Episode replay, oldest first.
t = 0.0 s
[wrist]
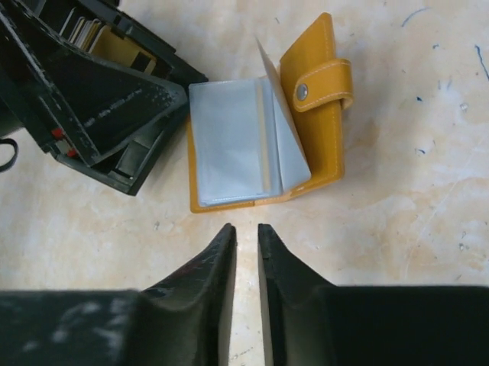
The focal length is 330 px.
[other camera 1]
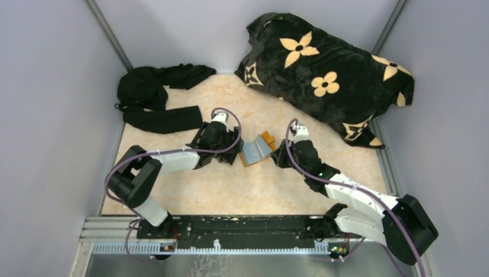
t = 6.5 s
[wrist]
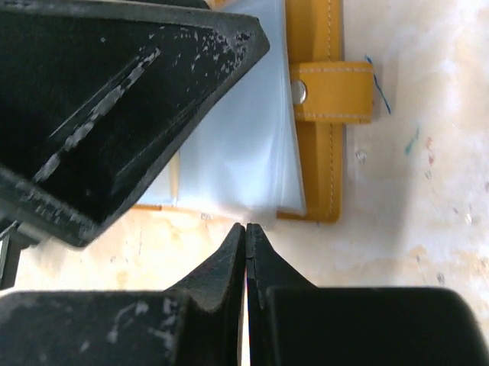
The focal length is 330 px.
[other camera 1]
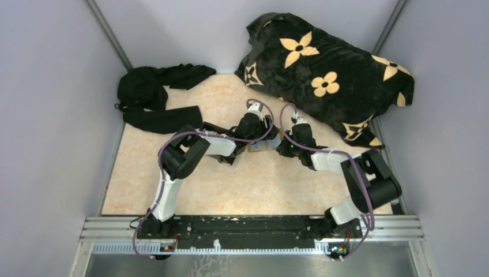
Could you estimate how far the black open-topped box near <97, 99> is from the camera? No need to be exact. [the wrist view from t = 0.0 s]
Approx. 210 mm

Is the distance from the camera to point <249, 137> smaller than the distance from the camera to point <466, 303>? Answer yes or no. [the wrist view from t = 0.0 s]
No

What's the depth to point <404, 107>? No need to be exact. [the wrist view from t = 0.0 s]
Approx. 211 mm

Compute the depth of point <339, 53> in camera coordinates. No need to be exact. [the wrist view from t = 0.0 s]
Approx. 238 mm

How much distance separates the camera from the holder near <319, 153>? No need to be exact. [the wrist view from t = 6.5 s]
Approx. 137 mm

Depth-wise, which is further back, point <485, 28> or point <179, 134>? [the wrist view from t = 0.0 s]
Point <179, 134>

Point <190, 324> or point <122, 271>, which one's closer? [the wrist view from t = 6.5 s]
Point <190, 324>

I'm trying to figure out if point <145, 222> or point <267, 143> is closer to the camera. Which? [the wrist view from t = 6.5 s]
Point <267, 143>

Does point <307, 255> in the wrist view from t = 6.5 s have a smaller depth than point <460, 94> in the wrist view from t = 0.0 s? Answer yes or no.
Yes

